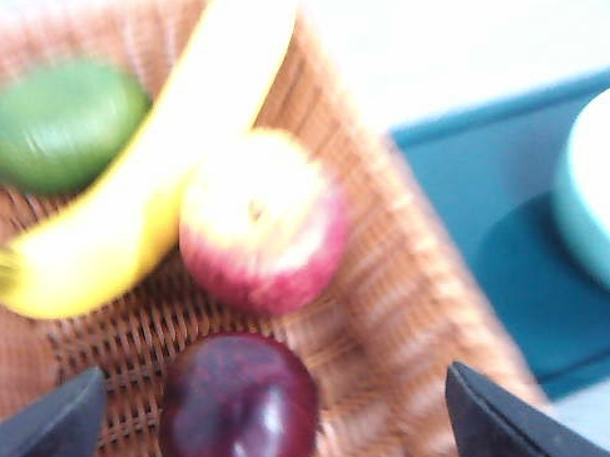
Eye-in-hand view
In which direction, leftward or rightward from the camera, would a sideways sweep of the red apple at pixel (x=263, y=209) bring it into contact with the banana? leftward
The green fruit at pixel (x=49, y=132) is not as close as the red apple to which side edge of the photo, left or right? right
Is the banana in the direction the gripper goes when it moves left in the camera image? yes
